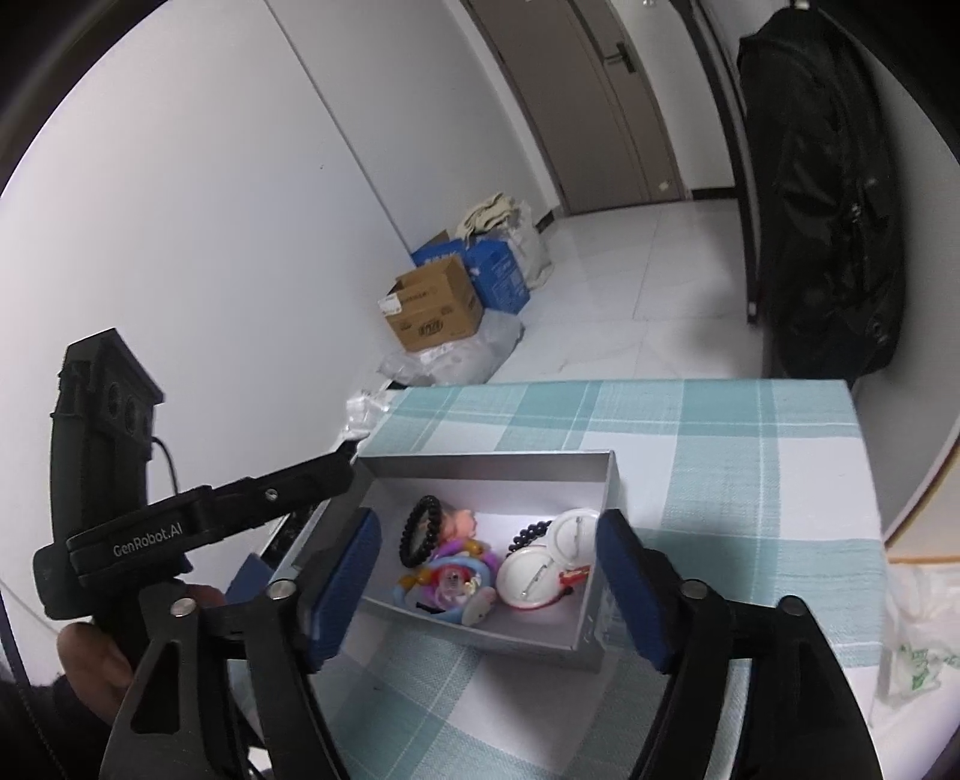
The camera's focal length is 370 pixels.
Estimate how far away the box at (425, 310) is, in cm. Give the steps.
True size: about 29.1 cm
Edges: (390, 326), (473, 289)
Size in the image = sqrt((473 - 390)^2 + (326 - 289)^2) = 91 px
Depth = focal length * true size / size in the image = 370 * 29.1 / 91 = 118.3 cm
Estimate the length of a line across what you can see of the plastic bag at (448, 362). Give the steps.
True size: about 43.9 cm
Edges: (402, 384), (523, 329)
Size in the image = sqrt((523 - 402)^2 + (384 - 329)^2) = 133 px
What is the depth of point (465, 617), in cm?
17.0
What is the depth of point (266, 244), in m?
0.823
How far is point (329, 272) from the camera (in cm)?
101.1
